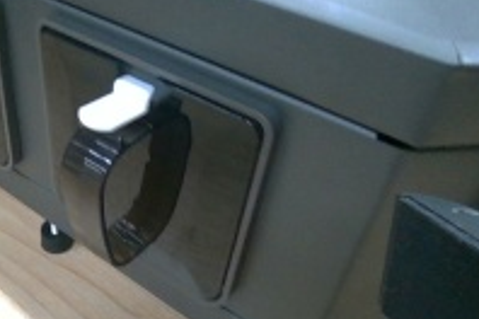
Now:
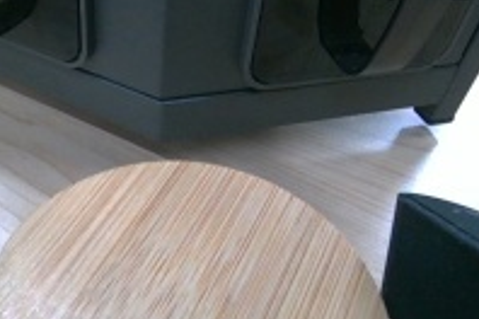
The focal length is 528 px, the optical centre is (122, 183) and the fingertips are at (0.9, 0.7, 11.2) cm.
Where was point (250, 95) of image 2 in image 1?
out of view
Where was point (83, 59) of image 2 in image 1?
[225, 296]
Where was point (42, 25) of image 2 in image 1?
[180, 246]
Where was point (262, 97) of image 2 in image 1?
out of view
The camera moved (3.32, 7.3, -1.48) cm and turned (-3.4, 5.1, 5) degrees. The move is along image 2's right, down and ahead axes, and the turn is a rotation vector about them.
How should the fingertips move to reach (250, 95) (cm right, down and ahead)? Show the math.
Match in image 1: out of view, so can't triangulate
Depth: about 18.9 cm
Right of the camera = (x - centre x) * depth / focal length = (250 - 122) * 18.9 / 528 = 4.6 cm
Down from the camera = (y - centre y) * depth / focal length = (95 - 183) * 18.9 / 528 = -3.1 cm
From the fingertips = (right, down, depth) - fingertips = (4.6, -3.1, 18.9) - (0.9, 0.7, 11.2) = (3.7, -3.8, 7.7) cm
If I closed now, would that point be between the fingertips? no
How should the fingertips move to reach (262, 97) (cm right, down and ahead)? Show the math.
Match in image 1: out of view, so can't triangulate
Depth: about 19.1 cm
Right of the camera = (x - centre x) * depth / focal length = (262 - 122) * 19.1 / 528 = 5.1 cm
Down from the camera = (y - centre y) * depth / focal length = (97 - 183) * 19.1 / 528 = -3.1 cm
From the fingertips = (right, down, depth) - fingertips = (5.1, -3.1, 19.1) - (0.9, 0.7, 11.2) = (4.2, -3.8, 7.9) cm
If I closed now, would that point be between the fingertips? no
